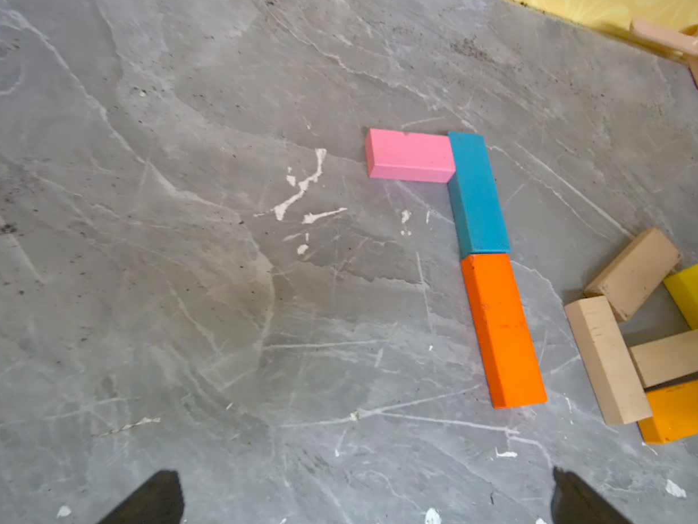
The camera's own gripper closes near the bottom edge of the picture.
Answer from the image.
Question: How much more must the gripper move forward for its fingers to be level with the orange block at pixel (x=509, y=357)? (in inches)
Answer: approximately 4.7 inches

Question: Would the hand remain short of the blue block at pixel (x=475, y=201) following a 10 inches forward move along its axis? Reply YES or NO.
Answer: NO

Question: Up or down in the image to point at the blue block at pixel (x=475, y=201)?
Answer: up

Question: I need the distance between the fingertips and the yellow block at pixel (x=694, y=292). (in inches)
Answer: approximately 12.5 inches

Question: how much further does the gripper need to advance to be level with the pink block at pixel (x=414, y=156)
(in inches)
Answer: approximately 8.0 inches

Question: I'd like to know the vertical offset, gripper frame, from my fingers' line to the pink block at pixel (x=414, y=156). (in inches)
Answer: 1.6 inches up

Question: State the lateral offset of the blue block at pixel (x=475, y=201) with respect to the gripper tips. (in inches)
Answer: 3.1 inches right

Question: Give me the side offset to the pink block at pixel (x=414, y=156), measured from the fingertips. (in inches)
Answer: 1.5 inches right

